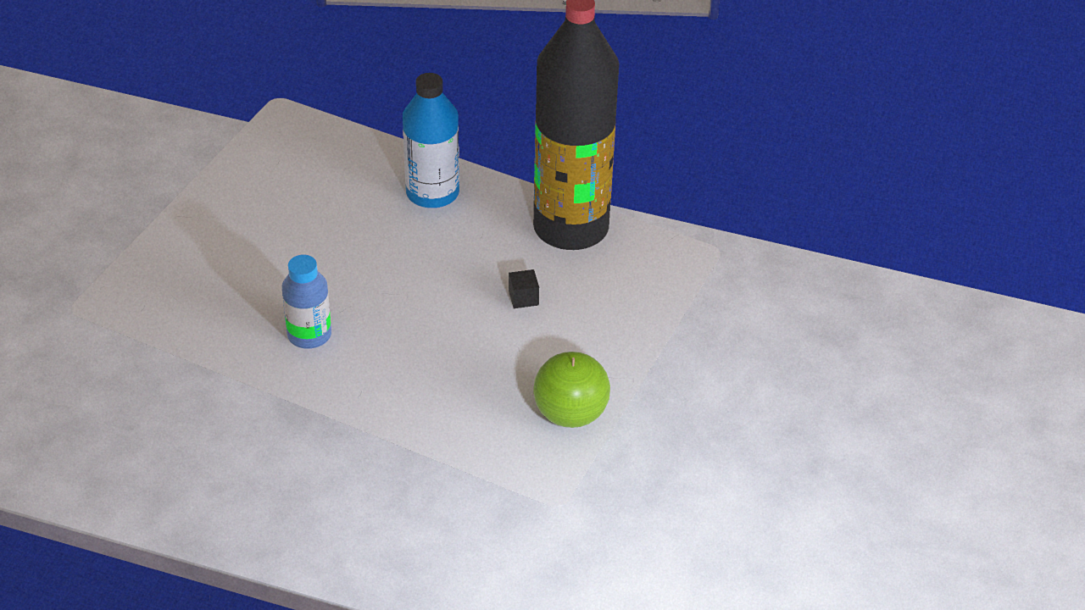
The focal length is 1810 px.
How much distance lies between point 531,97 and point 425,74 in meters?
1.658

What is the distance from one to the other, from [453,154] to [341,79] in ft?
5.521

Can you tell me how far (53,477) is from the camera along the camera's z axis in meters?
1.814

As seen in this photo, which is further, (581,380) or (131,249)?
(131,249)

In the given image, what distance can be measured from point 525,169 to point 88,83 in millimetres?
923

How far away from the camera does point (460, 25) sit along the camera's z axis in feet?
12.578

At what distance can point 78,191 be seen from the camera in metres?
2.117

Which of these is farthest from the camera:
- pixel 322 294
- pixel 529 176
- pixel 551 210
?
pixel 529 176

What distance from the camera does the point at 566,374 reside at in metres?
1.829

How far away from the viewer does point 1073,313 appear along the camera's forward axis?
200.7 cm

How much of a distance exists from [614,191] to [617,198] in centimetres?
2.0

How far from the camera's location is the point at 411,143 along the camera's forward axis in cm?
204.8

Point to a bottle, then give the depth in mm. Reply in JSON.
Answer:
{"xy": [306, 303], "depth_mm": 1897}

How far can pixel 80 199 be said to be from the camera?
2.107 metres

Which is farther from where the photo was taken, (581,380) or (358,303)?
(358,303)

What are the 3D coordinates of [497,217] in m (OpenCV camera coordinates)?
(-0.052, -0.102, 2.099)

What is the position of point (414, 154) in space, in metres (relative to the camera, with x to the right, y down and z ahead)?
(-0.145, -0.171, 2.057)

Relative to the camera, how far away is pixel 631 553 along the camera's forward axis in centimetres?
176.1
